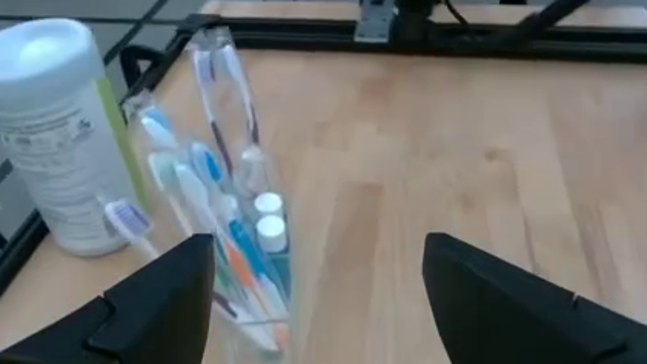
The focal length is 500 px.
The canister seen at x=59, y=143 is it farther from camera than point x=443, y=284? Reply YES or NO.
YES.
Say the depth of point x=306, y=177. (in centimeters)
~56.7cm.
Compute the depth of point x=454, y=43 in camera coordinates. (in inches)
~29.1in.
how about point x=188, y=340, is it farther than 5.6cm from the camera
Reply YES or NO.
YES.
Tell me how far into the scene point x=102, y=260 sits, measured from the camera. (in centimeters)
~48.5cm.
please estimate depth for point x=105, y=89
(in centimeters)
~40.9cm.
